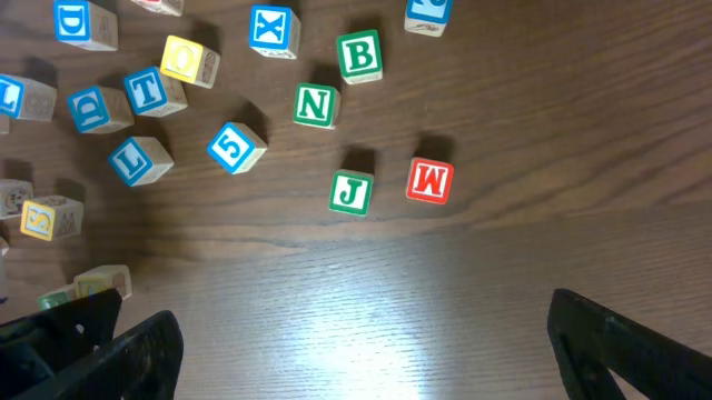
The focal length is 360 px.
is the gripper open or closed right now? The gripper is open, with its black fingers spread wide apart.
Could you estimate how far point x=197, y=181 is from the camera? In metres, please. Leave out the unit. 0.319
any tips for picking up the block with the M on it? Line the fingers up with two opposite flat sides and close gently so it doesn't twist out.
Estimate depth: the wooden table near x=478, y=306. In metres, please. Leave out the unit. 0.309
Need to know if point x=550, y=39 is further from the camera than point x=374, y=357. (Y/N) N
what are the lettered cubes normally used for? Learning letters and stacking play
